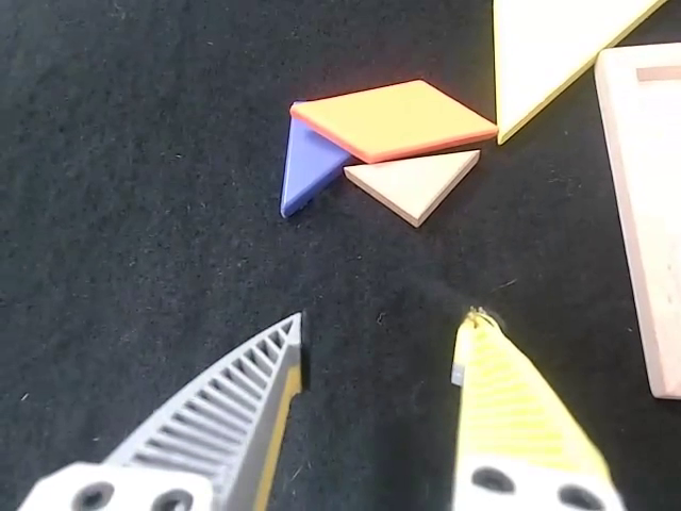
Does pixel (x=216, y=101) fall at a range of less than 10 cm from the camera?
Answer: no
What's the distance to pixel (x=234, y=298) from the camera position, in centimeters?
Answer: Close to 17.4 cm.
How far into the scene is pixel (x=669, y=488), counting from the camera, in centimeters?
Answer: Roughly 13.3 cm.
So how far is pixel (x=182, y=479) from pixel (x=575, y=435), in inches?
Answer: The distance is about 2.7 in.
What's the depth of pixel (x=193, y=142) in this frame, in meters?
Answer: Somewhere near 0.203 m.
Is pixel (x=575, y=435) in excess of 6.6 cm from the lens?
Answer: yes
